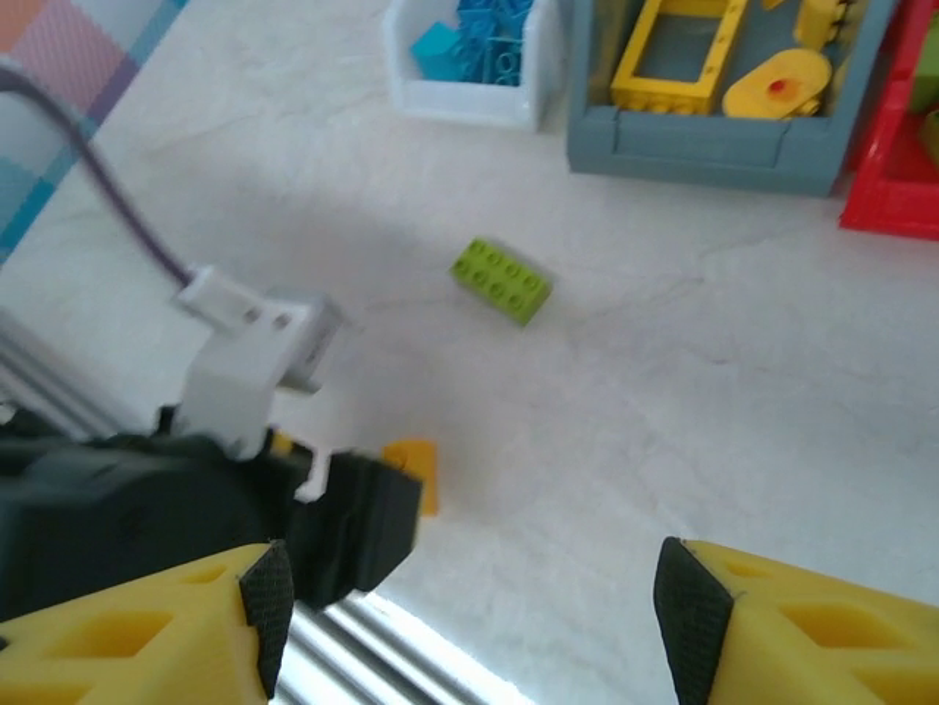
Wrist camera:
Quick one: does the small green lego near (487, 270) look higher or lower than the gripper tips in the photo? Higher.
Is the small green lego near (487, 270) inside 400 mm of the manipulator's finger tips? Yes.
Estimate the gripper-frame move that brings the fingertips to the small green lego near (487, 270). Right by 14 mm / down by 49 mm / forward by 308 mm.
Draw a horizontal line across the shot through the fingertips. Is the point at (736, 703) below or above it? Below.
